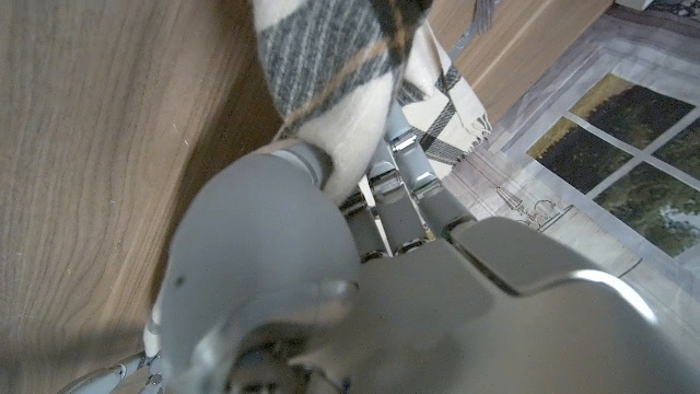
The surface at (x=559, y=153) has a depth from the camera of 45 cm.
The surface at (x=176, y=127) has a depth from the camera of 22 cm.
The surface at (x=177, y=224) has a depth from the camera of 30 cm.
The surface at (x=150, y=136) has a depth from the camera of 22 cm.
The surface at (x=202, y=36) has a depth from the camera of 19 cm.
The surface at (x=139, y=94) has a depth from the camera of 19 cm.
